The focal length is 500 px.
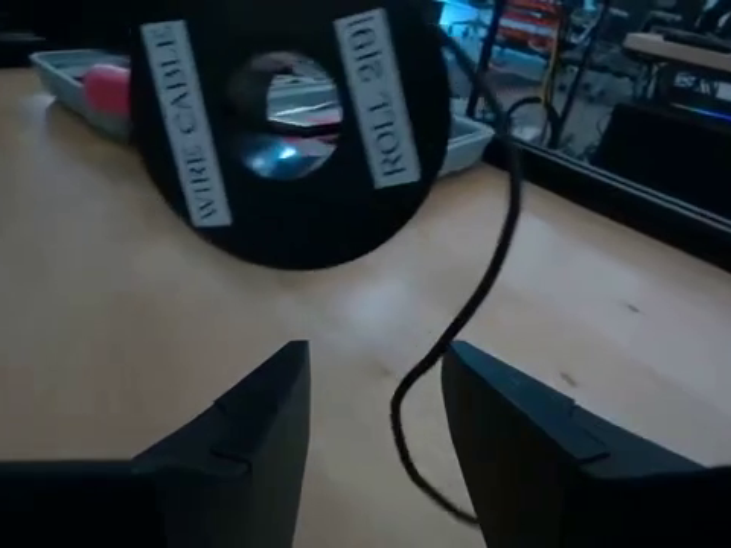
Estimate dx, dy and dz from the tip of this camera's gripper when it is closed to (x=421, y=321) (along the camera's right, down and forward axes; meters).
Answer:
(0.019, 0.000, 0.088)

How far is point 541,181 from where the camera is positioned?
13.40 inches

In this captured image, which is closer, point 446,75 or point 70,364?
point 446,75

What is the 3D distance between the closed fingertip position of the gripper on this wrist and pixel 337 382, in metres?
0.057

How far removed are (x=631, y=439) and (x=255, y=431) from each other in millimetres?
49

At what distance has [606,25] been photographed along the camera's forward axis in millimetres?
2593

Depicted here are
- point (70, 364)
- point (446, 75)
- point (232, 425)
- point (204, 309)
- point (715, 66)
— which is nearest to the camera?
point (232, 425)

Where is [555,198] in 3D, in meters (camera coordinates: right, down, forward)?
(0.122, -0.049, 0.330)

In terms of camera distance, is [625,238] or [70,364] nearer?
[70,364]

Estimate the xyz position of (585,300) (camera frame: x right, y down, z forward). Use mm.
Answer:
(100, 12, 233)

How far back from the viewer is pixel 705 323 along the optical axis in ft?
0.772

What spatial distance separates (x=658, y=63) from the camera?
2.066 meters

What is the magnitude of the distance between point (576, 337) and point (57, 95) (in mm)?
332

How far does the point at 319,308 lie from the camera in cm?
19.3

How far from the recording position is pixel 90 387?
0.462 ft

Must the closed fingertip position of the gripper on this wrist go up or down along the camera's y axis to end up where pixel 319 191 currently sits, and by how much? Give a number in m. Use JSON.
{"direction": "up", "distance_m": 0.037}

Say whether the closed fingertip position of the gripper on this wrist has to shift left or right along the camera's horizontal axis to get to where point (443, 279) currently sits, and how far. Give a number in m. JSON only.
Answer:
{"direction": "right", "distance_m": 0.033}

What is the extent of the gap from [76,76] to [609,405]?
341 mm

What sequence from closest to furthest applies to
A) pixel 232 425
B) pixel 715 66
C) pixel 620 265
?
1. pixel 232 425
2. pixel 620 265
3. pixel 715 66

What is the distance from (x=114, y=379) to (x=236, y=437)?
103 millimetres

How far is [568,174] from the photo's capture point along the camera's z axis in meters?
0.328

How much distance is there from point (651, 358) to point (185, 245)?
19.8cm

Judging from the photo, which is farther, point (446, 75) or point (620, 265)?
point (620, 265)

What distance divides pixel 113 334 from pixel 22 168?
14.4 cm

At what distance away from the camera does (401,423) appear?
153 millimetres

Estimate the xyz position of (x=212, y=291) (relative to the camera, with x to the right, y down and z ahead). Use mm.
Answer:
(-60, 7, 188)

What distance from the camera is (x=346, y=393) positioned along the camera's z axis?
159 millimetres
